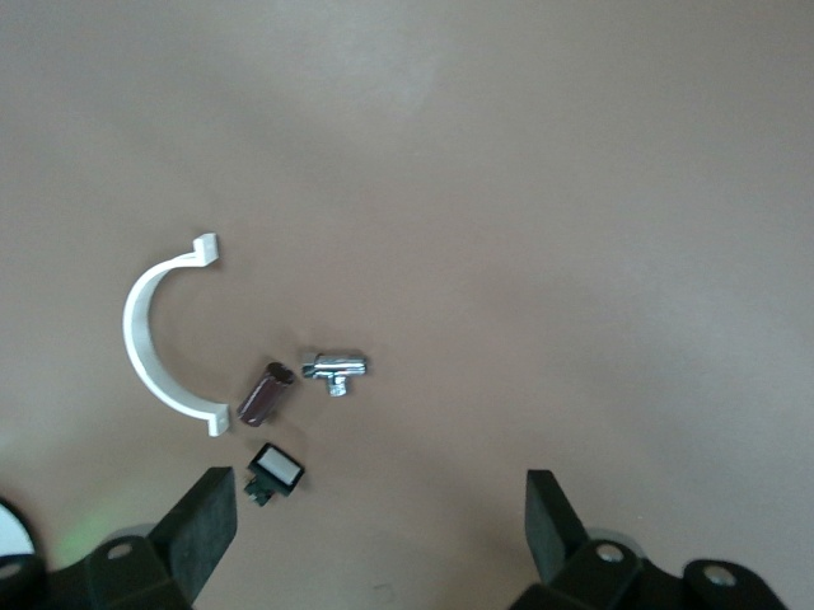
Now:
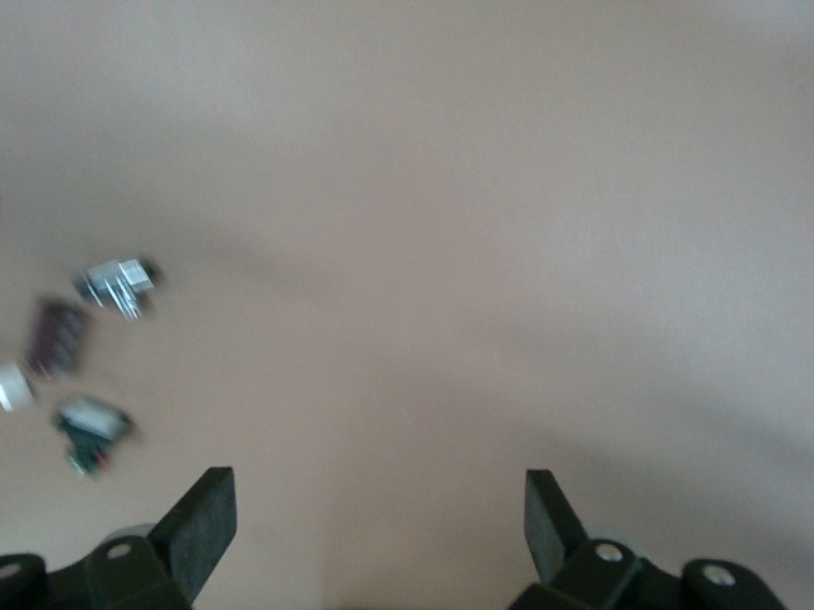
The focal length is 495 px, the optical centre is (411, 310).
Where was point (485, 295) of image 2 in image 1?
[648, 465]
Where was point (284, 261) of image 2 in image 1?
[482, 388]
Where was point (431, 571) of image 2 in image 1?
out of view
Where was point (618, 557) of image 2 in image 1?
on the gripper
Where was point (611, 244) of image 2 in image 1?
[781, 457]
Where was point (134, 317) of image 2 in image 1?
[338, 394]
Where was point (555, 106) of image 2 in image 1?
[775, 330]
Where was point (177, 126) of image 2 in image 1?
[428, 255]
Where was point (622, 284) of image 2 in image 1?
[779, 492]
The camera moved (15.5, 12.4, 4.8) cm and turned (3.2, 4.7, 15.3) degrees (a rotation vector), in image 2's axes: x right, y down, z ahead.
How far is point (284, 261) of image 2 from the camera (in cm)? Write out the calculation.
In image 1: (482, 388)
Lens distortion: small
Without the rotation = (482, 388) rotated by (-3.2, -4.7, -15.3) degrees = (464, 399)
Parallax in x = 464 − 284 = 180 px
Pixels from centre = 464 − 411 = 53 px
Depth = (focal length × move right − pixels from centre × move ahead) / parallax = (495 × 15.5 − 53 × 4.8) / 180 = (7672.5 − 254.4) / 180 = 7418.1 / 180 = 41.2 cm
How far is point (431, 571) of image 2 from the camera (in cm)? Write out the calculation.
In image 1: out of view, so can't triangulate
Estimated depth ≈ 48.1 cm
